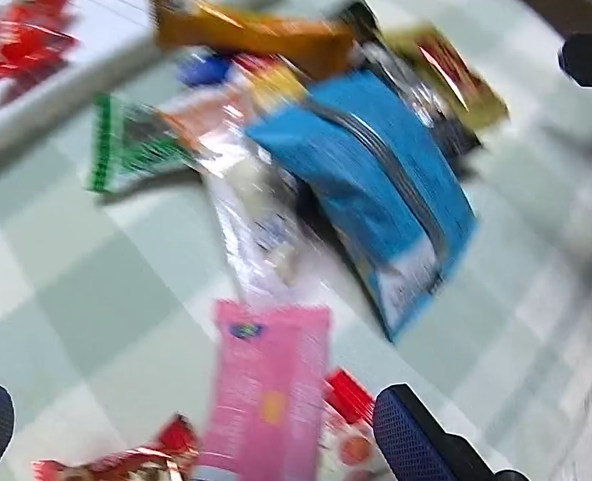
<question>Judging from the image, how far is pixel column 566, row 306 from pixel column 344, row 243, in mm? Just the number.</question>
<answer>126</answer>
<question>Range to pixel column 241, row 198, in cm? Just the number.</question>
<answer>20.5</answer>
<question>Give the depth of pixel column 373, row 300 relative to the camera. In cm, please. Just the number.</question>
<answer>19.2</answer>
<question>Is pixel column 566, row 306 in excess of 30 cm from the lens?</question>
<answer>Nope</answer>
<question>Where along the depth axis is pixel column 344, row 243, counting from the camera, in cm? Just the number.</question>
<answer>18.8</answer>
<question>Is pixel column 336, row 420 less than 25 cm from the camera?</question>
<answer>Yep</answer>
